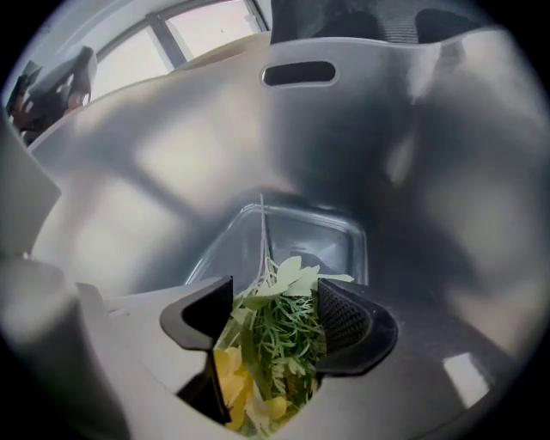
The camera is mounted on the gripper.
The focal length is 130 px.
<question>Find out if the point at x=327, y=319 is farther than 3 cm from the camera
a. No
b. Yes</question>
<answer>b.</answer>
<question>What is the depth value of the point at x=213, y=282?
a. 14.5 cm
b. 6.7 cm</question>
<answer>b.</answer>
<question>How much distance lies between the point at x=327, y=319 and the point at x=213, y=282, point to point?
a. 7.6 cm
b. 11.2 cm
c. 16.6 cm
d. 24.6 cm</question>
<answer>a.</answer>
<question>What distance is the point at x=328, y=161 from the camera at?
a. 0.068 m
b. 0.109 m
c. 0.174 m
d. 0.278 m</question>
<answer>c.</answer>
